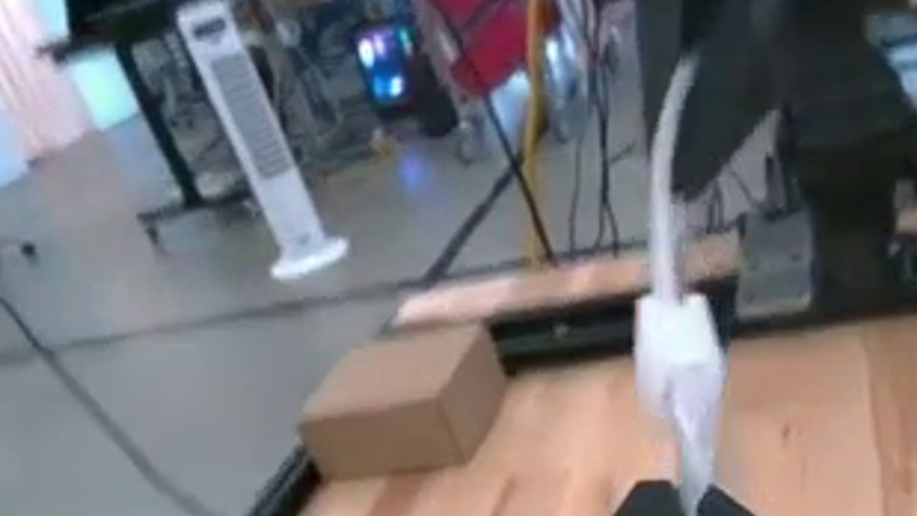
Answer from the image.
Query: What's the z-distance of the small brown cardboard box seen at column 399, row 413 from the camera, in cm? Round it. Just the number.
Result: 61
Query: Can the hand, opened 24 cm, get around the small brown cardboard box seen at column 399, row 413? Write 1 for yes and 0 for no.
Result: 1
